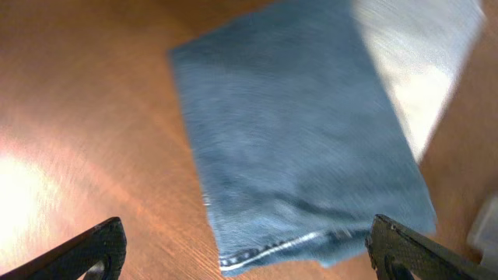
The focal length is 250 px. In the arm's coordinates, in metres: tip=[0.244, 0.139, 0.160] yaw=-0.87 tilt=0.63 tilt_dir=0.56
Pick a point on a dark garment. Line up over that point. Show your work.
Dark garment: pixel (306, 166)
Where the gripper would land: (233, 203)
Gap right in the picture ≈ 0.059 m
Gap up in the picture ≈ 0.031 m
Picture right, in the arm's axes = (cos(yaw), sin(yaw)) = (cos(-0.87), sin(-0.87)) = (0.645, -0.764)
Picture up, in the arm's axes = (-sin(yaw), cos(yaw)) = (0.764, 0.645)
Move = gap right * picture right + gap up * picture up = 0.059 * (0.645, -0.764) + 0.031 * (0.764, 0.645) = (0.062, -0.025) m
Target = tip + move = (0.244, 0.139) + (0.062, -0.025) = (0.306, 0.114) m
Length of the move = sqrt(0.062^2 + (-0.025)^2) = 0.067 m
Lined up already (within 0.02 m)? 0.067 >= 0.02, so no
